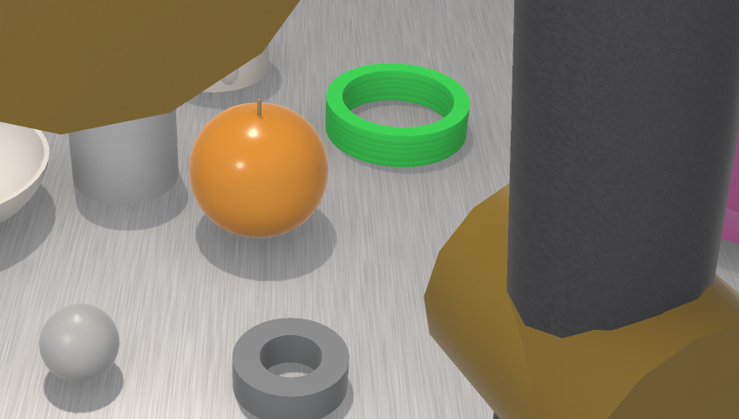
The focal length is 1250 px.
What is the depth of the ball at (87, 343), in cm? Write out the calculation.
Real span: about 3.9 cm
Opposite edges: (39, 343), (118, 343)
Apparent span = 118 - 39 = 79 px
Distance from the camera = focal length * real span / apparent span = 1250 * 3.9 / 79 = 61.7 cm
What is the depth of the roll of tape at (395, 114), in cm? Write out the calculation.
Real span: about 9.4 cm
Opposite edges: (326, 111), (467, 119)
Apparent span = sqrt((467 - 326)^2 + (119 - 111)^2) = 141 px
Distance from the camera = focal length * real span / apparent span = 1250 * 9.4 / 141 = 83.3 cm
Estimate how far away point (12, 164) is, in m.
0.777
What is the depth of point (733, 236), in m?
0.746
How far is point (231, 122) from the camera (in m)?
0.714
